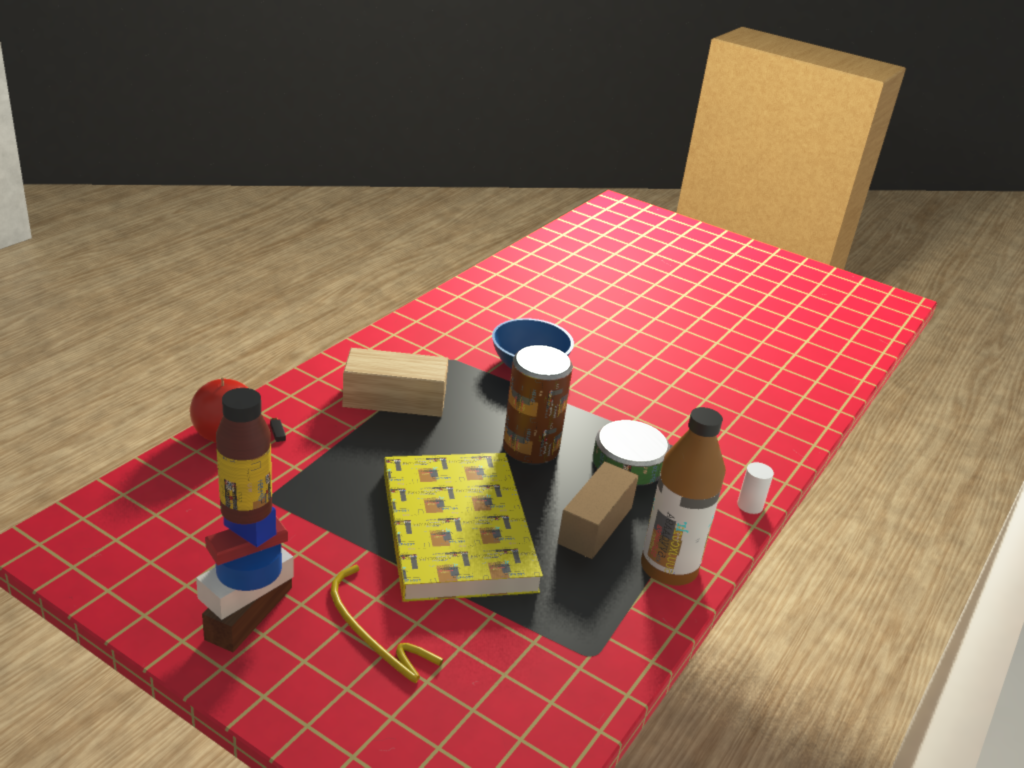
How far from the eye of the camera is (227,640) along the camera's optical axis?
0.91 m

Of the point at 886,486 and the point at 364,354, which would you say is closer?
the point at 364,354

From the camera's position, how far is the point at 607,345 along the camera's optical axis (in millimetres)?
1425

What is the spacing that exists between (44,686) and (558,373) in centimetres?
129.4

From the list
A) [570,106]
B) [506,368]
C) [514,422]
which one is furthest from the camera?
[570,106]

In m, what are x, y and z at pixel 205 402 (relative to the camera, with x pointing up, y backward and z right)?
(-0.020, -1.119, -0.328)

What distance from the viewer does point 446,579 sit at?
98.2 centimetres

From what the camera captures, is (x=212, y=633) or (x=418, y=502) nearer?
(x=212, y=633)

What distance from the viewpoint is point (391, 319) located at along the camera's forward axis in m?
1.42

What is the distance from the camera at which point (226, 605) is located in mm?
896

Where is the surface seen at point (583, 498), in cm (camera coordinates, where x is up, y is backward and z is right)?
(-11.7, -106.8, 7.3)

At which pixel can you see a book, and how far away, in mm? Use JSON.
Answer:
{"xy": [459, 527], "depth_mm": 1046}

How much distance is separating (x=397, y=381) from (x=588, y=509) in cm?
29.5

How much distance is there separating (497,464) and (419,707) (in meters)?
0.32

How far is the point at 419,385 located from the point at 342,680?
409mm

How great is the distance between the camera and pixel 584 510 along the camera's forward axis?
1052mm

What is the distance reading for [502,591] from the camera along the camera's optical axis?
1.00 m

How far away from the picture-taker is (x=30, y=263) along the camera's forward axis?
3159mm

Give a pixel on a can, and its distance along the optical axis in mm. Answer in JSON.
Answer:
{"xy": [537, 404], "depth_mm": 1133}
